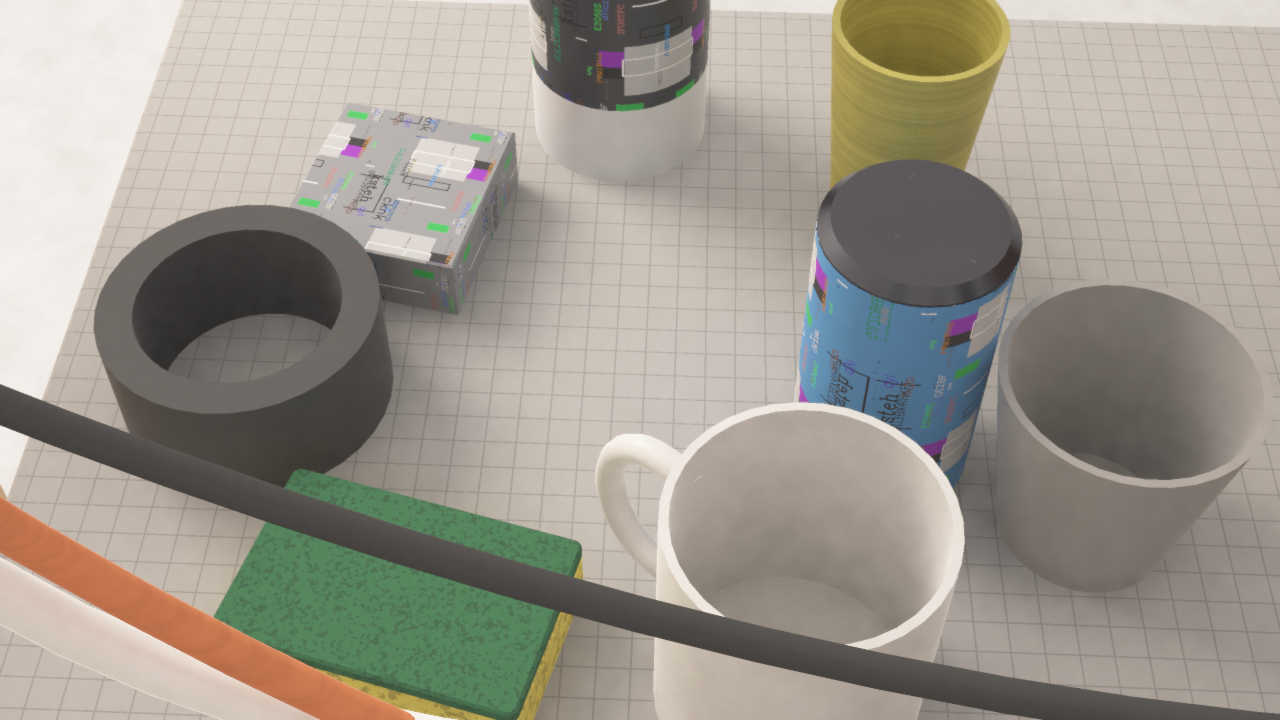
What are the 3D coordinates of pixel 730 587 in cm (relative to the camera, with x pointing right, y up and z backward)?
(3.2, -8.0, -57.4)

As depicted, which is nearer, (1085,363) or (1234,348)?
(1234,348)

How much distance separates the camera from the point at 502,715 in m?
0.515

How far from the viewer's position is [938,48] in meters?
0.646

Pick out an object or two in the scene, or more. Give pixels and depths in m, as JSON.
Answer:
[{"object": "cup", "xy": [905, 103], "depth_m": 0.597}, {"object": "can", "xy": [909, 301], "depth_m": 0.507}]

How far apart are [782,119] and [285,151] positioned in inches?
8.74

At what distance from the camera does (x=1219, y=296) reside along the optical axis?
671 mm

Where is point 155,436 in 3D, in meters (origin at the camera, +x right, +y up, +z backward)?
(-0.174, -0.027, -0.588)

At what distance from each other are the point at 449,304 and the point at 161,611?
390mm

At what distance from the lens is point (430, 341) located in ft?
2.139

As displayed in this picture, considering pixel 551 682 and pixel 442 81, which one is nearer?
pixel 551 682

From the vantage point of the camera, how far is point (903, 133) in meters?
0.609

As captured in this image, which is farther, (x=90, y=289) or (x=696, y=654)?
(x=90, y=289)

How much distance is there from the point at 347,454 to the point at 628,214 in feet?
0.548

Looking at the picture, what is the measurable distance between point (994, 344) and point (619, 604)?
1.068ft

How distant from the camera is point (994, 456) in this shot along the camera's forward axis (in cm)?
61.7

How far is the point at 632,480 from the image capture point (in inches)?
23.96

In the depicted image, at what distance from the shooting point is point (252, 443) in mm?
581
